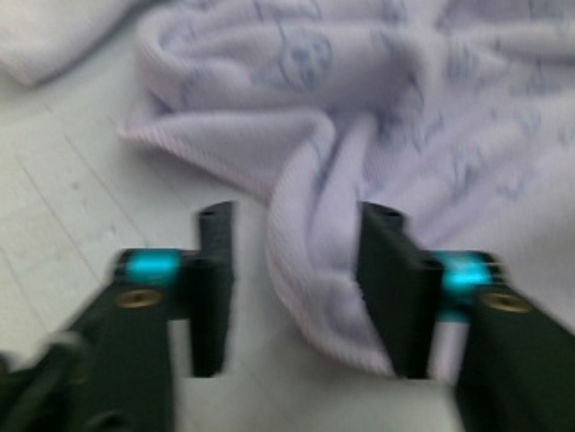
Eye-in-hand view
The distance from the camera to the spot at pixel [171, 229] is 13.8 centimetres.
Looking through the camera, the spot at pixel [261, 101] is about 14.5 centimetres away.
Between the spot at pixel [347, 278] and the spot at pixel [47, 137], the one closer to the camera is the spot at pixel [347, 278].
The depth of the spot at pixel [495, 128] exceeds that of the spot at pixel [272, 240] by 7.0 centimetres.
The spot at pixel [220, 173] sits 14.6 centimetres from the camera.
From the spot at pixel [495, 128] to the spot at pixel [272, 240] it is 12.4 centimetres.
